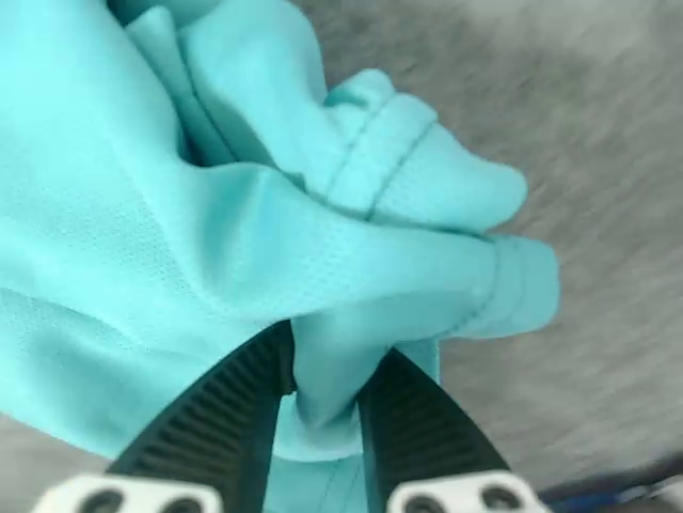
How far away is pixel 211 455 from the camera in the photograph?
0.084 metres

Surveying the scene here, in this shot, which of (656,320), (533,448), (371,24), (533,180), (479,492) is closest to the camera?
(479,492)

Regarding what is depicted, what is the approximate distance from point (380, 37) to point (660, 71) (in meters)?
0.087

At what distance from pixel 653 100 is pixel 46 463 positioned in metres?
0.265

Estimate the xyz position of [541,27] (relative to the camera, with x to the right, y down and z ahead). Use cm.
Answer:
(5.6, -6.8, 14.2)

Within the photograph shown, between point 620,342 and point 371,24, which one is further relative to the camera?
point 620,342

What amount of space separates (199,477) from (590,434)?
183 millimetres

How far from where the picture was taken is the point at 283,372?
0.114 metres

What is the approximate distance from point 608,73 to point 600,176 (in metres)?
0.033

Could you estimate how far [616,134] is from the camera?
0.156 m

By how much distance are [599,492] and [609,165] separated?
14.9 cm

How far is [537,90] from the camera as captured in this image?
150mm

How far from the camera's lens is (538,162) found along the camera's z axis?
6.25 inches

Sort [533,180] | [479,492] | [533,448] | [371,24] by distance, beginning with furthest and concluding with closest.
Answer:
[533,448] → [533,180] → [371,24] → [479,492]

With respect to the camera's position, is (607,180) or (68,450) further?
(68,450)

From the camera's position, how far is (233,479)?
81mm

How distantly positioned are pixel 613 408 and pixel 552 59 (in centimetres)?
14.3

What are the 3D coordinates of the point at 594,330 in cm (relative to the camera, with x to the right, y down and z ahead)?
(9.3, 2.8, 18.6)

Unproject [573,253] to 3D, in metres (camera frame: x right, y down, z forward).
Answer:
(0.079, -0.001, 0.173)

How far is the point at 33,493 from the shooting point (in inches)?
8.12

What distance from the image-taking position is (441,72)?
147 millimetres

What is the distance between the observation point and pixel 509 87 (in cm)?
14.9
